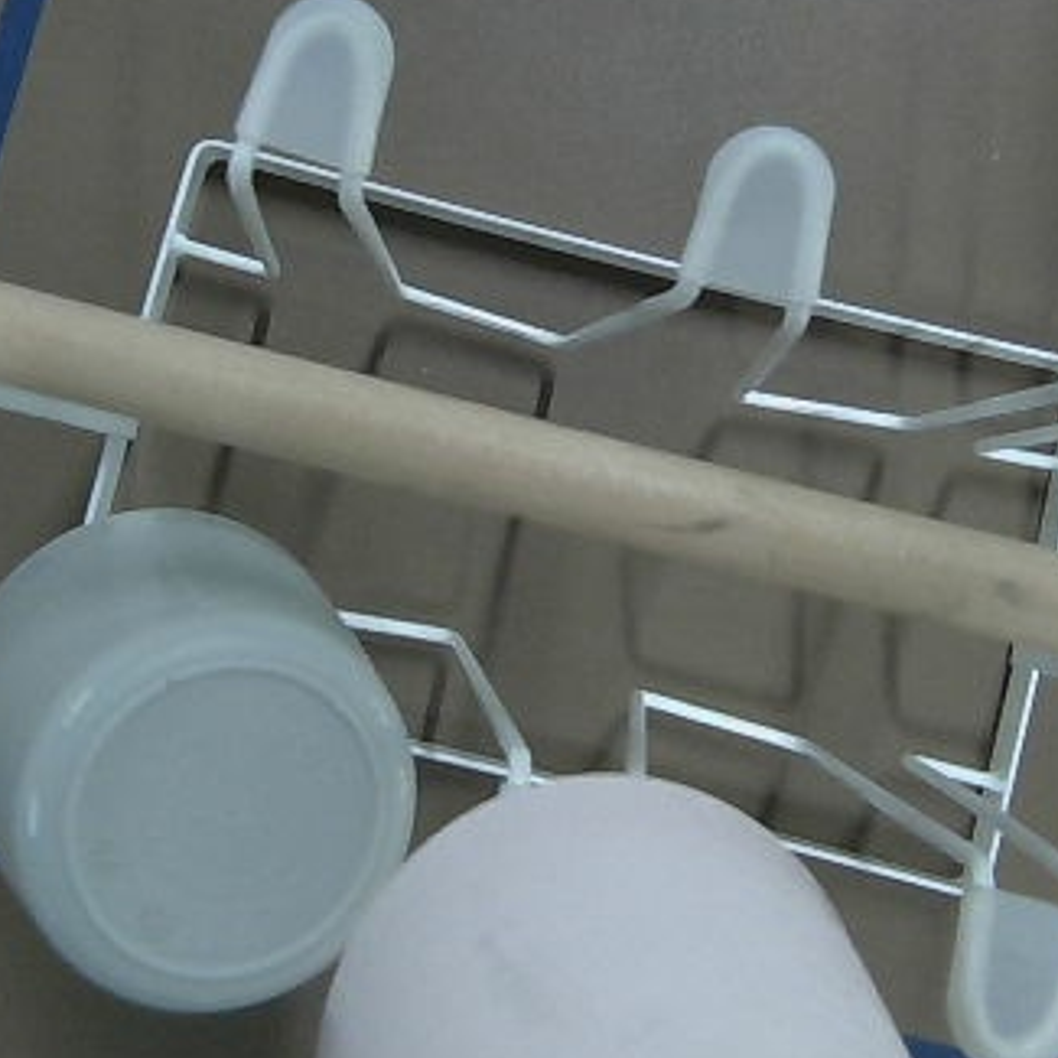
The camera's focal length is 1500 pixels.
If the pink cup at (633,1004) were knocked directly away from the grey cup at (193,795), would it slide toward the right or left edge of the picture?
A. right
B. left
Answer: A. right
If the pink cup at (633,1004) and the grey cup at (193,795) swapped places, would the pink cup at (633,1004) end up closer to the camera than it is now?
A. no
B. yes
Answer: A. no
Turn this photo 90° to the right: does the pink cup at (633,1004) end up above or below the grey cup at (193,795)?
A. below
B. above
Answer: A. below
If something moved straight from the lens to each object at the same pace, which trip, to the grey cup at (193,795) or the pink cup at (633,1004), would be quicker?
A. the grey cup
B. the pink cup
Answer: B. the pink cup
